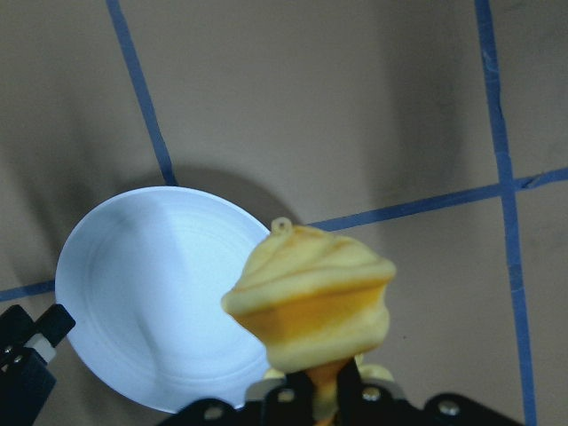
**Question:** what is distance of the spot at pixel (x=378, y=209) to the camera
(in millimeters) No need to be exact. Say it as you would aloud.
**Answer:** Three hundred fourteen millimetres.

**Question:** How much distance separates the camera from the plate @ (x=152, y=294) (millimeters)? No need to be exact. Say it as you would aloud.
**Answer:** Three hundred forty-nine millimetres.

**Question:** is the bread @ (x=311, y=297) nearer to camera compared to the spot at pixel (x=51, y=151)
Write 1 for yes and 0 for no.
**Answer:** 1

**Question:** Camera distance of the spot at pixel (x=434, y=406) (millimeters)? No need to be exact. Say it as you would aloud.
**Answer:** One hundred seven millimetres.

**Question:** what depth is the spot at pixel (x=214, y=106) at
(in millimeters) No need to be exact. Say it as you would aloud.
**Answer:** Three hundred three millimetres.

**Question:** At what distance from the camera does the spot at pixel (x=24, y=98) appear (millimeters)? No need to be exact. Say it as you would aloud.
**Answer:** Three hundred fourteen millimetres.

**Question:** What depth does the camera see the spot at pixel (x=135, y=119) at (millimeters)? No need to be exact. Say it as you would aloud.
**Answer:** Three hundred eleven millimetres.

